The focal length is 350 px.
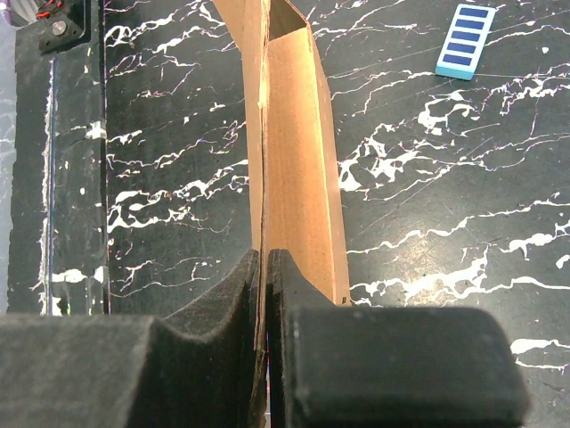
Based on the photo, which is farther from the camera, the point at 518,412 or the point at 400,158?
the point at 400,158

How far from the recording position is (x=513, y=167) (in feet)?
0.863

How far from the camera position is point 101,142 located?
14.84 inches

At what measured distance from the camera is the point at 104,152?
37.2 cm

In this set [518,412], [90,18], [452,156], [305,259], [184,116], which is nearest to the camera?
[518,412]

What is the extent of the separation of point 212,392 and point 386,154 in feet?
0.862

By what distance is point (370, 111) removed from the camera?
0.990 feet

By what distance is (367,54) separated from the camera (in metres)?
0.313

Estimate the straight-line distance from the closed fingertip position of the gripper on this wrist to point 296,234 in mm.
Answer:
60

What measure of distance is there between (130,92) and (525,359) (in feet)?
1.386

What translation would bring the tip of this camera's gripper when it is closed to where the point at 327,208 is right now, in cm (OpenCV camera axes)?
(3.2, -2.2, 5.6)

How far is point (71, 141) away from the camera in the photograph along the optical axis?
38.8 cm

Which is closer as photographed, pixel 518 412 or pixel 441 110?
pixel 518 412

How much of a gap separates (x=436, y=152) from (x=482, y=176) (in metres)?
0.038

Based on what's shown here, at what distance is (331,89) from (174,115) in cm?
16.1

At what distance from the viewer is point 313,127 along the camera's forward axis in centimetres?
21.5

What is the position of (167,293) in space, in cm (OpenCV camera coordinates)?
(-10.7, 6.9, 31.7)

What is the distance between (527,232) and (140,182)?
33.9 centimetres

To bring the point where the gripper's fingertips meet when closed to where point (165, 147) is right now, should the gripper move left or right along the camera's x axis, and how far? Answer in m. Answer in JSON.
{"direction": "left", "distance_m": 0.113}

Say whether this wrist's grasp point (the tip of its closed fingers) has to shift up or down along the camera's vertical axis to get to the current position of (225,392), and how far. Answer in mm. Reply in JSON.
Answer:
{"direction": "down", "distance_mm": 17}

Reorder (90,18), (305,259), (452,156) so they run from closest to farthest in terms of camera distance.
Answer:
1. (305,259)
2. (452,156)
3. (90,18)

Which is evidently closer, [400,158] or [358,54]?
[400,158]

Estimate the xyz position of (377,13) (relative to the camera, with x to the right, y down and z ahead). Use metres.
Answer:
(0.084, -0.187, 0.319)

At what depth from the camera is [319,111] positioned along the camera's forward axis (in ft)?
0.711

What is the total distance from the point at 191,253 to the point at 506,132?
28.0cm

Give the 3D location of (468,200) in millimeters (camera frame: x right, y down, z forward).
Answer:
(140, -13, 267)

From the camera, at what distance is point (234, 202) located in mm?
318
